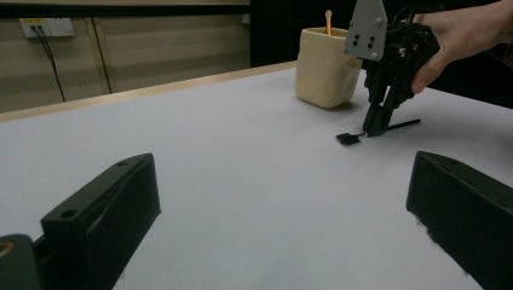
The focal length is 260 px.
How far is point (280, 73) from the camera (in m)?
0.578
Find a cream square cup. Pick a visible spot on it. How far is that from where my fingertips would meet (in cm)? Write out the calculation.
Where the fingertips would meet: at (279, 162), depth ~ 11.4 cm
Cream square cup: at (327, 69), depth ~ 38.6 cm
Ahead = object depth - fingertip depth = 38.6 - 11.4 = 27.2 cm
Right of the fingertips ~ 9.4 cm
Down from the fingertips ~ -11.9 cm
Distance = sqrt(ahead**2 + right**2 + down**2) = sqrt(27.2**2 + 9.4**2 + (-11.9)**2) = 31.1 cm
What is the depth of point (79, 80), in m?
1.292
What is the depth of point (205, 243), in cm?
19.7
